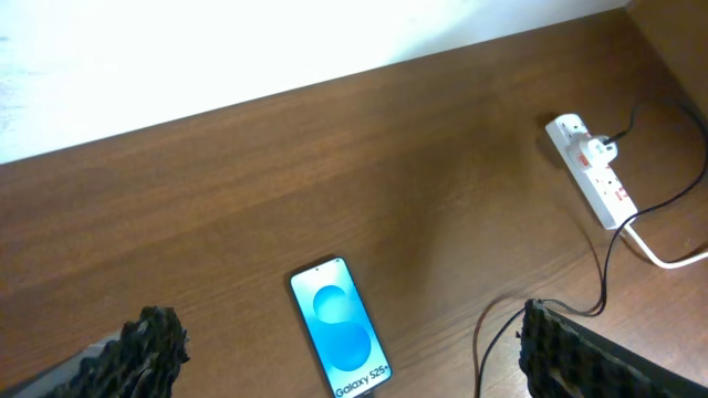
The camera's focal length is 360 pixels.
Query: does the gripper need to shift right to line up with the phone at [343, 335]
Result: No
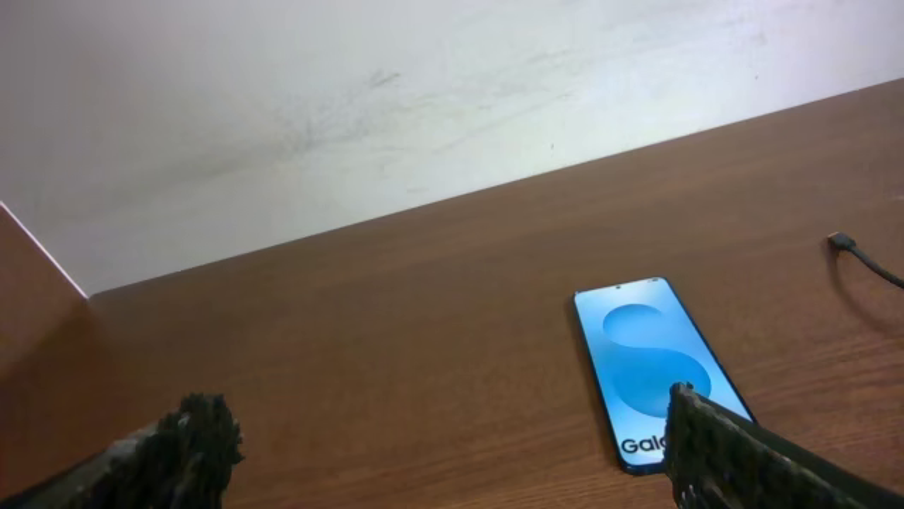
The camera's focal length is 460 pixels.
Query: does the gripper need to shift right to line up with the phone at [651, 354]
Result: Yes
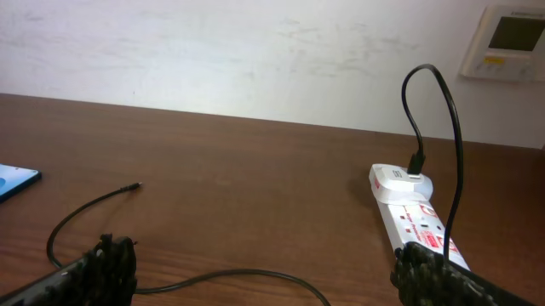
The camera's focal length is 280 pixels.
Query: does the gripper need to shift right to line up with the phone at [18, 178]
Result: No
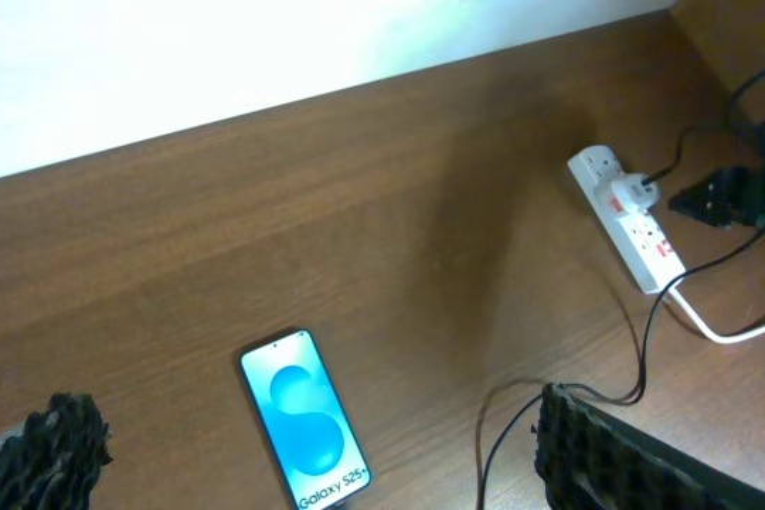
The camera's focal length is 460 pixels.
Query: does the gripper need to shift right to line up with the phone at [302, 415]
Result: No
